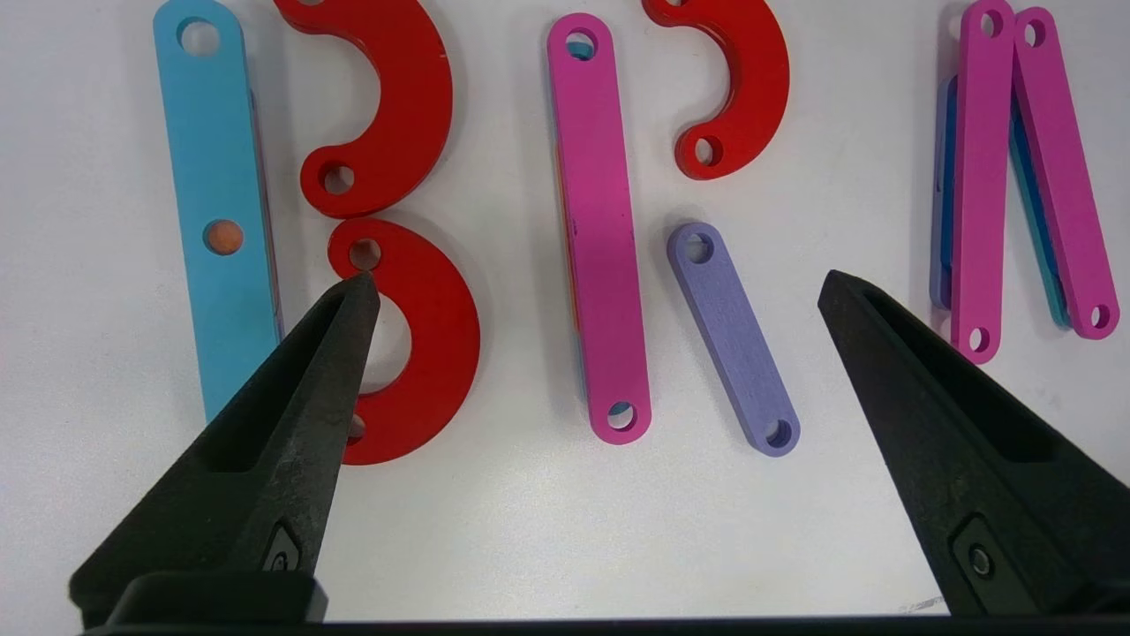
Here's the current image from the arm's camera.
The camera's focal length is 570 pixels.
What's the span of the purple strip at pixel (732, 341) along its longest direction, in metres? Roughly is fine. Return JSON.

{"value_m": 0.09}

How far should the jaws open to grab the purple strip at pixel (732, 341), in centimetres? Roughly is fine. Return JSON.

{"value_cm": 2}

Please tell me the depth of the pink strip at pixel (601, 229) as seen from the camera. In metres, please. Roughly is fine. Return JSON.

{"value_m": 0.18}

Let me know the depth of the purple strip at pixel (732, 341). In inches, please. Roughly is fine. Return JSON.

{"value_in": 8}

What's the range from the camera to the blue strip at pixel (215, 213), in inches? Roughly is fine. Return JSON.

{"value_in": 6}

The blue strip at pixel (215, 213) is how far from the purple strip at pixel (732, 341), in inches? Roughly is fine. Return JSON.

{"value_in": 6}

